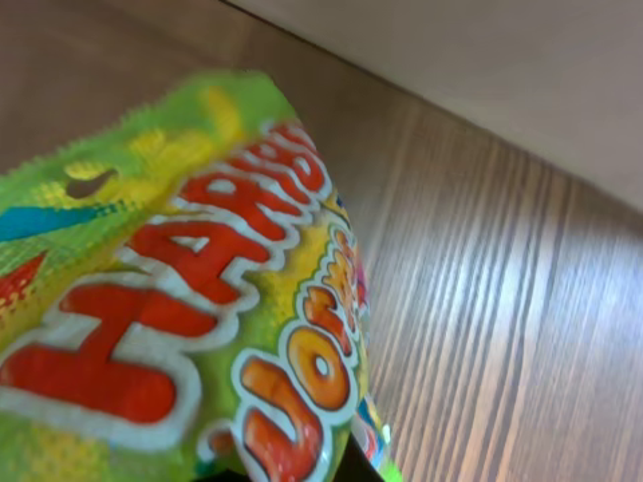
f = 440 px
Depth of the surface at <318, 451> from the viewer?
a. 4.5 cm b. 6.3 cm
b
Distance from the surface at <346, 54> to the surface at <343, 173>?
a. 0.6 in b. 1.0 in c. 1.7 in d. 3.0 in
d
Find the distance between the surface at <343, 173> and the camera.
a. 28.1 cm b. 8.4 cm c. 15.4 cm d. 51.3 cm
a
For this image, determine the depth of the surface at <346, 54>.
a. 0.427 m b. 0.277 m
b
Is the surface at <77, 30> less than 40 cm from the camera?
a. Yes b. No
a
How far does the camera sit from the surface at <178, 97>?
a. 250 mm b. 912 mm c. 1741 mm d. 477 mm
a
